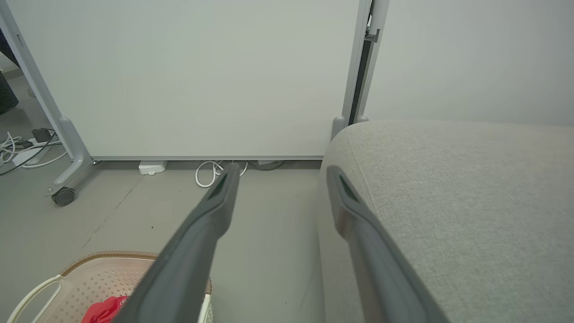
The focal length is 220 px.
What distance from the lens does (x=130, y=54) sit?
619mm

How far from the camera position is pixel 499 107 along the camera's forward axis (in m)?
0.723

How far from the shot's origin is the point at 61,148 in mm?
1004

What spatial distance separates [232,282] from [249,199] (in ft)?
0.906

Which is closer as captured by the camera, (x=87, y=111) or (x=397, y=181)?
(x=397, y=181)

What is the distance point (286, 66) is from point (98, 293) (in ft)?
2.330

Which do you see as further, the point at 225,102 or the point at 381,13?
the point at 225,102

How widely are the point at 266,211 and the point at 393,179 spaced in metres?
0.481

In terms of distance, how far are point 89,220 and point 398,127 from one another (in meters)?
0.909

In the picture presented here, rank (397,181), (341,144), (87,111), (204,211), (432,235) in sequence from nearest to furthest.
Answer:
(204,211), (432,235), (397,181), (341,144), (87,111)

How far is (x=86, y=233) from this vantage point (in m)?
0.623

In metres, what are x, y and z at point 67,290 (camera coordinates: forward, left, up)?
(0.377, 0.403, -0.245)

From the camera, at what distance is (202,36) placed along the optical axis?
0.598m

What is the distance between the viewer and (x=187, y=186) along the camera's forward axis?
0.799m

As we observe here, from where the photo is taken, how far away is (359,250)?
69mm

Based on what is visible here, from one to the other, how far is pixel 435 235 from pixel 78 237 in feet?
2.847

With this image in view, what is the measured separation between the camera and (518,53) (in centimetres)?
61.6

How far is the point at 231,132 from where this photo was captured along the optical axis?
30.43 inches

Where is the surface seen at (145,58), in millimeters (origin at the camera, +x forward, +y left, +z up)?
(627, 409, 293)

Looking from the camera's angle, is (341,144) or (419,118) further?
(419,118)

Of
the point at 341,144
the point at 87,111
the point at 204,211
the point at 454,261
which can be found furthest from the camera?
the point at 87,111

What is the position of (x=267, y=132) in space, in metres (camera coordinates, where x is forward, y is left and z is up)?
(0.773, 0.061, 0.093)

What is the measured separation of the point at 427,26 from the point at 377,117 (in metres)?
0.288
